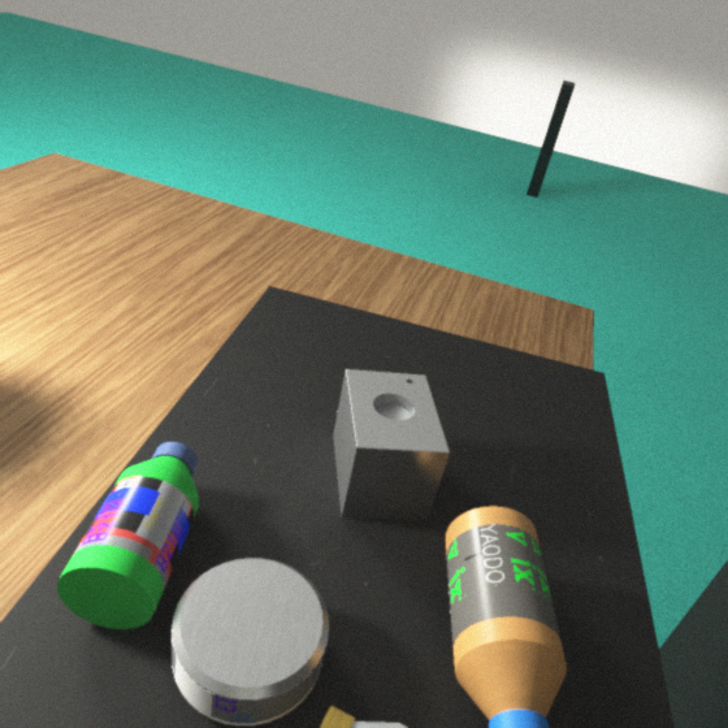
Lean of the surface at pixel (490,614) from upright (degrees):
57°
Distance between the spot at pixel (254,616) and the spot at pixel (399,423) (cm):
16.6 cm
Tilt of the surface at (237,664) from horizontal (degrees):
0°
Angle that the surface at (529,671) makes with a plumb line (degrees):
57°
